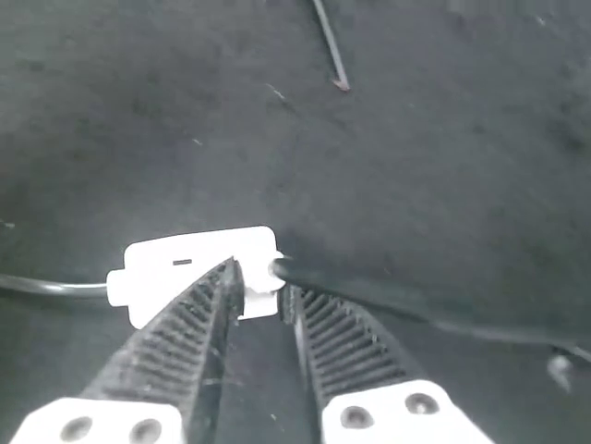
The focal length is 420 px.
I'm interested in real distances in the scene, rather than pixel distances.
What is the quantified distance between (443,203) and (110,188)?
12.9 centimetres

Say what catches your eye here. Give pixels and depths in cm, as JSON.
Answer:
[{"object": "rectangular white socket", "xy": [185, 268], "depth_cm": 13.8}]

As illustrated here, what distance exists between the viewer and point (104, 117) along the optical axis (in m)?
0.16

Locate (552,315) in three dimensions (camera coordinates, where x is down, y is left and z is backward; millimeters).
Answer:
(39, -103, -166)

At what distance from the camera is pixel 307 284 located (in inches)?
4.58

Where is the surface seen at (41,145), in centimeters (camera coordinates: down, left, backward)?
(-2.6, 9.3, -15.7)

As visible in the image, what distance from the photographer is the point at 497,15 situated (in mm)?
178

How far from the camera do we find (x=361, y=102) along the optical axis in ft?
0.56

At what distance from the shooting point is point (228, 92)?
0.541ft

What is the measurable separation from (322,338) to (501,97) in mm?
136

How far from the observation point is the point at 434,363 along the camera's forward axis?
16.0 cm

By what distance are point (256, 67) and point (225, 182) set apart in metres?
0.05

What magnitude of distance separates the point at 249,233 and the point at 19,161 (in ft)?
0.31

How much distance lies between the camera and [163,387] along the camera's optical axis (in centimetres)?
8.1

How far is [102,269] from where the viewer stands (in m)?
0.15
